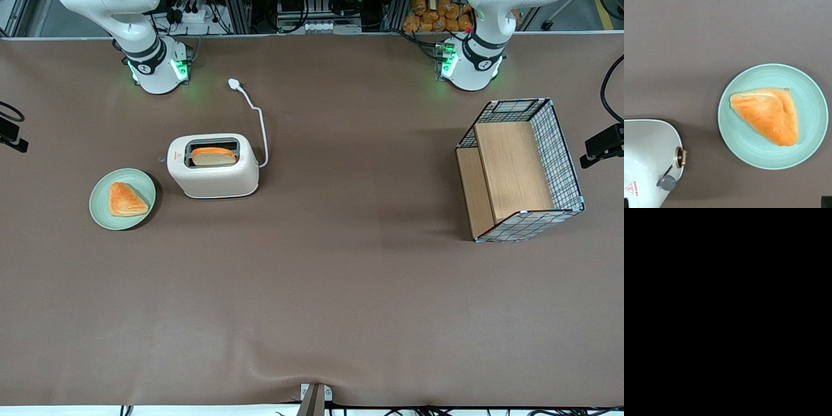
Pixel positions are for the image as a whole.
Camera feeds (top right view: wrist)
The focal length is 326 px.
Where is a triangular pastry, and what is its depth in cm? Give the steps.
Position in the image: (767, 115)
Edges: (760, 88), (769, 139)
Span in the image = √((769 - 760)² + (139 - 88)²) = 52 px
True span ≈ 9.4 cm
Depth = focal length × true span / span in the image = 326 × 9.4 / 52 = 58.9 cm
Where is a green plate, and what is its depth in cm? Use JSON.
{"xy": [813, 133], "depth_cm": 60.1}
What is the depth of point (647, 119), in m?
0.634
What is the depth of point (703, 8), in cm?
59.0
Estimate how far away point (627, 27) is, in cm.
60.6
